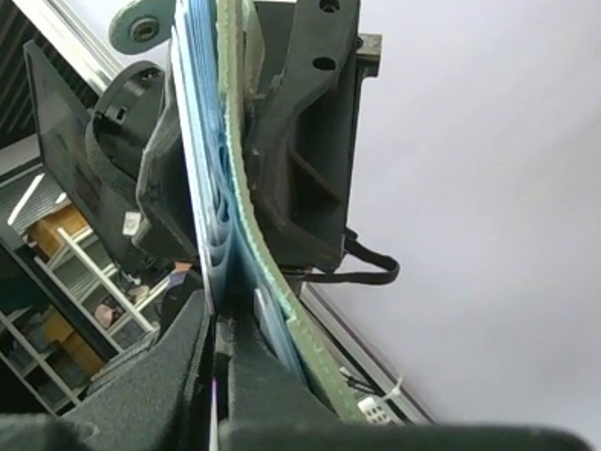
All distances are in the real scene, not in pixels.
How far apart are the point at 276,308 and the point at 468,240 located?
55.8 centimetres

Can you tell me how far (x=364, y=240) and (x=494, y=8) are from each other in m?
0.264

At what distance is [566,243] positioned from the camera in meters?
0.614

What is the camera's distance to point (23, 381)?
426.9 centimetres

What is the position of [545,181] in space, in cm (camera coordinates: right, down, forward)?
(21.4, -3.9, 59.6)

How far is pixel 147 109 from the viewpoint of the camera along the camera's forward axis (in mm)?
318

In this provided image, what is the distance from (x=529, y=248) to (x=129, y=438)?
606 mm

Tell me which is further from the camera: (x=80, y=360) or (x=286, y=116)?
(x=80, y=360)

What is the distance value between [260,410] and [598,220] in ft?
1.888

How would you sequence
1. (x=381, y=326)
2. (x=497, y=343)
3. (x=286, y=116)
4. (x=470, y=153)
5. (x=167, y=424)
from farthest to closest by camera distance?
(x=381, y=326) → (x=497, y=343) → (x=470, y=153) → (x=286, y=116) → (x=167, y=424)

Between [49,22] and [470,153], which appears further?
[49,22]

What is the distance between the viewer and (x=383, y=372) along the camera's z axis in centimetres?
75.6

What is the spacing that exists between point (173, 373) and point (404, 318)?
649 millimetres

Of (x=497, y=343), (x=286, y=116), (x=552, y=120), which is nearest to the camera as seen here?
(x=286, y=116)

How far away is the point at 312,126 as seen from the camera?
0.230 meters

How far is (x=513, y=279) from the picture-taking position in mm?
652

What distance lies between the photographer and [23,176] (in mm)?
4528

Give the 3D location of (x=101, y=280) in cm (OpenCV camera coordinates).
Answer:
(-134.3, 37.0, 434.1)

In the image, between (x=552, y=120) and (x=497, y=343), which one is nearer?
(x=552, y=120)

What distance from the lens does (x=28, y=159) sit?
4.636 meters

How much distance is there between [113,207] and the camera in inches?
27.55

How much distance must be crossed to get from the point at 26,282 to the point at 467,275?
434.5 centimetres

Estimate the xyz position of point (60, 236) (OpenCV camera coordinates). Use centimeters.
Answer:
(-162.7, 7.2, 433.4)
